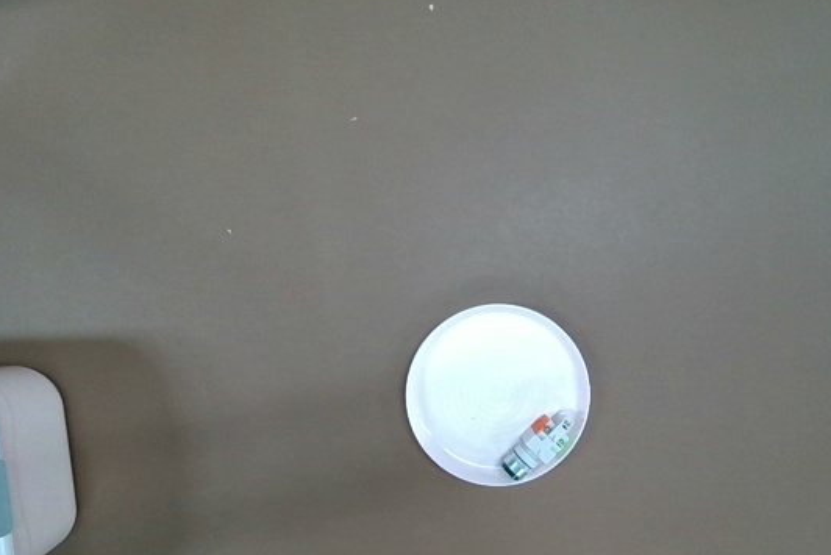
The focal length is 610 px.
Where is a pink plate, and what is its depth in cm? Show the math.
Pixel: (475, 385)
Opposite edges: (433, 460), (563, 329)
Size in the image = sqrt((563 - 433)^2 + (460 - 329)^2) = 185 px
Actual size: about 18.6 cm
Depth = focal length * actual size / size in the image = 610 * 18.6 / 185 = 61.3 cm
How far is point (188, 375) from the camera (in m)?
0.63
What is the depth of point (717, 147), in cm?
58.8
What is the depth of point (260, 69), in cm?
58.9
